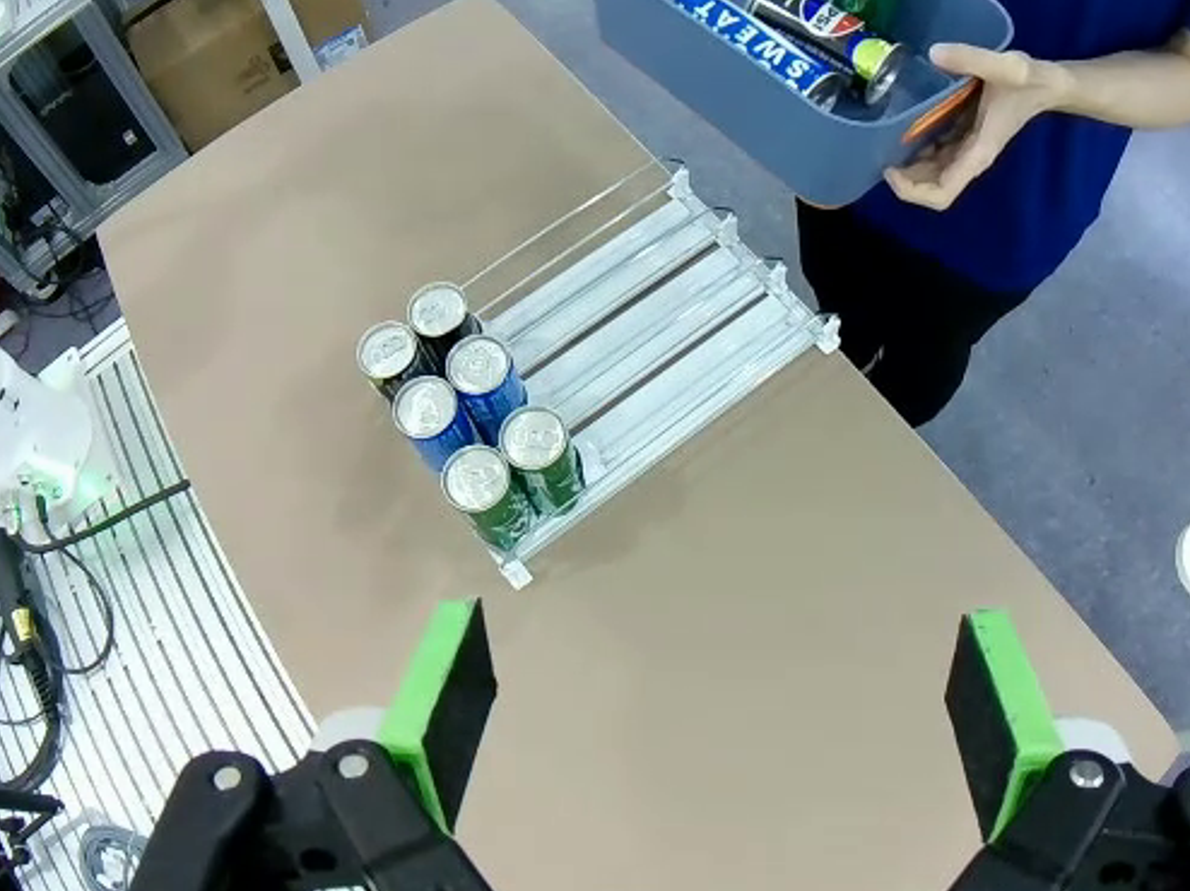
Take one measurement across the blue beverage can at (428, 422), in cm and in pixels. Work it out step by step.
Real size ≈ 4.9 cm
Edges: (408, 438), (458, 400)
Size in pixels = √((458 − 408)² + (438 − 400)²) = 63 px
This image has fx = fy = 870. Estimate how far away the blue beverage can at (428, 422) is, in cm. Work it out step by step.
Distance from the camera = focal length × real size ÷ size in pixels = 870 × 4.9 ÷ 63 = 67.7 cm
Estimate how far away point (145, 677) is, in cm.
79.9
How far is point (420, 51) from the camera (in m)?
0.99
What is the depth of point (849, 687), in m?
0.70
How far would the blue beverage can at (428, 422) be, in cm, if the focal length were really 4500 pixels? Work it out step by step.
Distance from the camera = focal length × real size ÷ size in pixels = 4500 × 4.9 ÷ 63 = 350.0 cm
